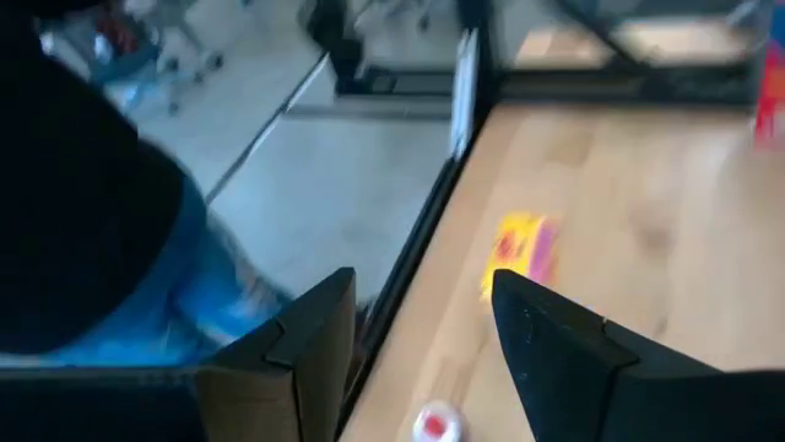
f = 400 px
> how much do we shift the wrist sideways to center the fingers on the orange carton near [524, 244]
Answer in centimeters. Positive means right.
+8.4
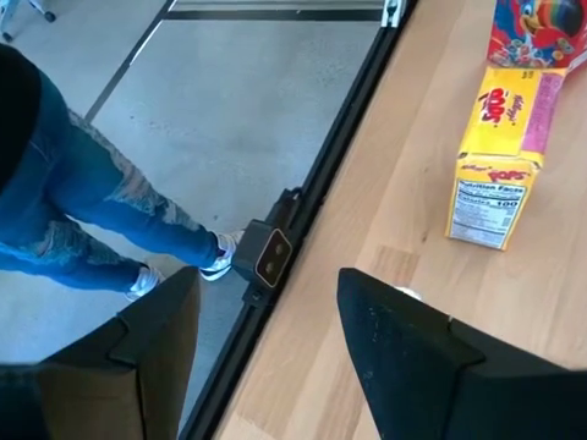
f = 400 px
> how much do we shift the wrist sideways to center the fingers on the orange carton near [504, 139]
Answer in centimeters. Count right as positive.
+13.9
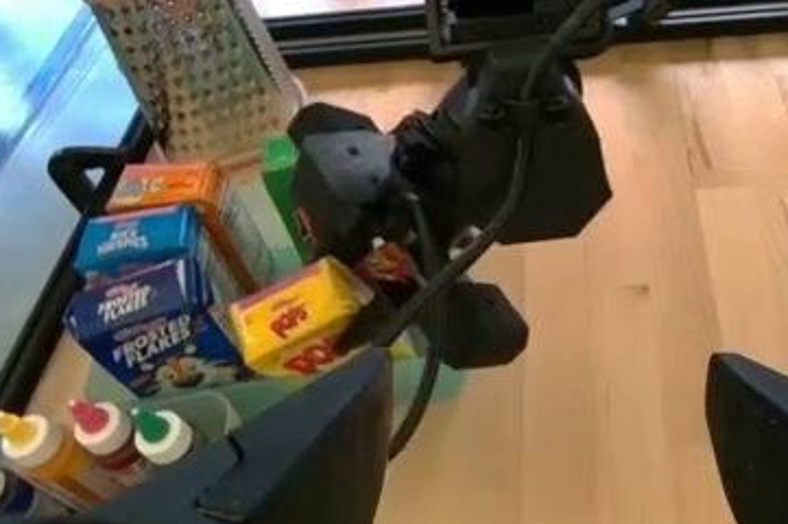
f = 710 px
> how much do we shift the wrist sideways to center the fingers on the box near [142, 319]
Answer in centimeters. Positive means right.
-21.7
